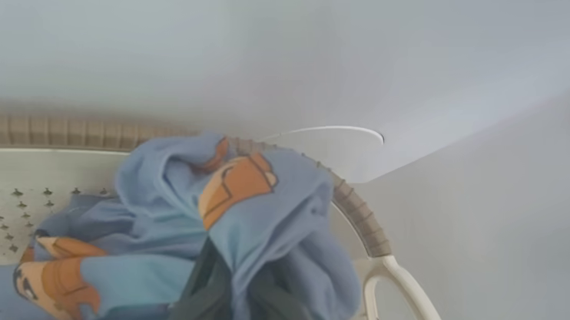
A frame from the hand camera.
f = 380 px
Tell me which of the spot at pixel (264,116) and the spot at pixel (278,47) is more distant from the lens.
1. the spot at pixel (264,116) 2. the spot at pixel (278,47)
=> 1.
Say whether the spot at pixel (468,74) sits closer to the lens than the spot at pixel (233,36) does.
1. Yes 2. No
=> 2.
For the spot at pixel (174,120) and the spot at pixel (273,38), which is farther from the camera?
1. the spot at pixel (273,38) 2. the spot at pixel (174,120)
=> 2.
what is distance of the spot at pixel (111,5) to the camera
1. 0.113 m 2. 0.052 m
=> 1.
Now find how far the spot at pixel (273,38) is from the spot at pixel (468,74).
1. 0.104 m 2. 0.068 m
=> 1.
